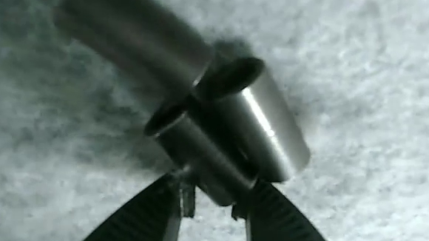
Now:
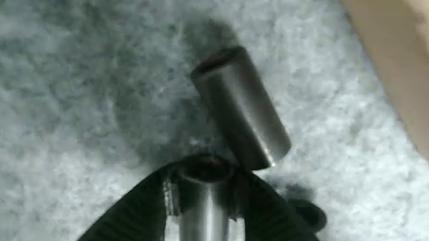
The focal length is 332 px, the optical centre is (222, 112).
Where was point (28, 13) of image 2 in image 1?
out of view
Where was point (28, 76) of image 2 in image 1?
out of view
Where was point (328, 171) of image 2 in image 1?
[272, 32]
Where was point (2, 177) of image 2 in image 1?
out of view
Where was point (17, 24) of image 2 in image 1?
out of view
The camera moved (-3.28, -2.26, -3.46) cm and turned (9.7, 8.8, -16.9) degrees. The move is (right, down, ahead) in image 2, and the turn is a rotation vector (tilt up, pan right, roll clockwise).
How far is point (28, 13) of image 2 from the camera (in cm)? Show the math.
In image 1: out of view, so can't triangulate
Estimated depth ≈ 9.2 cm
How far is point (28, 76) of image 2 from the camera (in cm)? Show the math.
In image 1: out of view, so can't triangulate
Estimated depth ≈ 10.0 cm
